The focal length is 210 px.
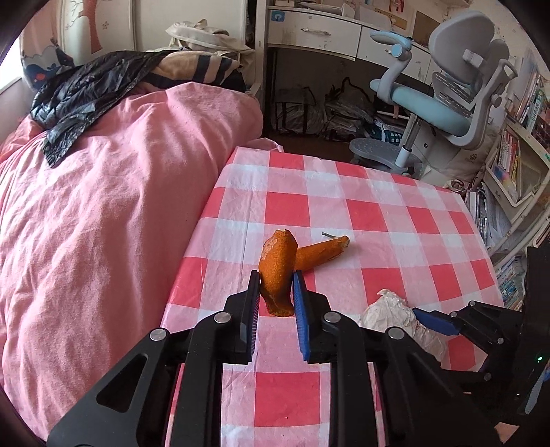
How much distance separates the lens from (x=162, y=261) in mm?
196

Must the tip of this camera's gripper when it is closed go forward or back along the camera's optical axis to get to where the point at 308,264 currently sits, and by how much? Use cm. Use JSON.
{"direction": "forward", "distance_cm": 7.9}

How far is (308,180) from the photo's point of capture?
12.16 inches

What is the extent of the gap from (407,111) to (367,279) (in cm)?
147.0

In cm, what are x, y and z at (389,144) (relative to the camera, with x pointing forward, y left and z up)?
(97.4, -63.0, 42.8)

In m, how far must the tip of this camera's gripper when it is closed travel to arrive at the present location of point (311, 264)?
0.089

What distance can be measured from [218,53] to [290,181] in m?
0.666

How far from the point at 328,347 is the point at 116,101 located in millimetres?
524

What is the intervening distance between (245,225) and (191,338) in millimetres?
189

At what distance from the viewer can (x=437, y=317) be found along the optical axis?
13.8 cm

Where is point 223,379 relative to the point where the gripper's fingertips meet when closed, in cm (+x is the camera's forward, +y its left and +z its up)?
(1.1, 4.2, -9.8)

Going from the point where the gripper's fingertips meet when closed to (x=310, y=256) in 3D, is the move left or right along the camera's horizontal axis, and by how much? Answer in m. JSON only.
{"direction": "right", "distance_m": 0.037}

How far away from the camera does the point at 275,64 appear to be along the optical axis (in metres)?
1.155

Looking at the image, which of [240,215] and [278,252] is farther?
[240,215]

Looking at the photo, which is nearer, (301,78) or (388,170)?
(388,170)

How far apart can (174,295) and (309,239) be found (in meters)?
0.160

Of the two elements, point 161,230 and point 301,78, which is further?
point 301,78

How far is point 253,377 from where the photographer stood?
146 millimetres

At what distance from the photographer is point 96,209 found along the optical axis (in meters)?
0.174

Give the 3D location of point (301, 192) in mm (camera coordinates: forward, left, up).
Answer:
(293, -39, 44)

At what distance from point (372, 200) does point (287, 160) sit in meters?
0.150

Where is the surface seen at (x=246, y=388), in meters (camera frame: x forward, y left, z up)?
(0.138, 0.023, -0.139)

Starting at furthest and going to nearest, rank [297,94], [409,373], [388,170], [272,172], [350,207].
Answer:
[297,94] → [388,170] → [272,172] → [350,207] → [409,373]

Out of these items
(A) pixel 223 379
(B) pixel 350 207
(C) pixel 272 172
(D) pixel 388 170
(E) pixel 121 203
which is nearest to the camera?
(A) pixel 223 379

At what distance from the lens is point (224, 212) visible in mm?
256

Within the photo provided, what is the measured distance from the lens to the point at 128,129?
0.295 m

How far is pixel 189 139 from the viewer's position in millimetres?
306
